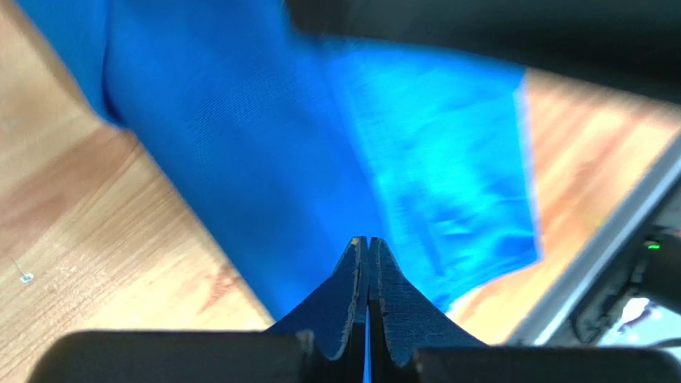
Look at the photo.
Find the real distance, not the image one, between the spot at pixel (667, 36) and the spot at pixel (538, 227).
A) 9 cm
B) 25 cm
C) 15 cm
B) 25 cm

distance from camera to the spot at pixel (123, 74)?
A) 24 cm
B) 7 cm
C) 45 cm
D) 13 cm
D) 13 cm

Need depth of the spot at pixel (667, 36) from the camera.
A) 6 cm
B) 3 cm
A) 6 cm

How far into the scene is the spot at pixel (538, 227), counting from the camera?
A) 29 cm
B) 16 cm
A) 29 cm

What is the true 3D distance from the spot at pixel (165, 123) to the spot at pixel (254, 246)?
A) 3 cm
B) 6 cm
B) 6 cm

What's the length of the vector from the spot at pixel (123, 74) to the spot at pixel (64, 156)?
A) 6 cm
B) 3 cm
B) 3 cm

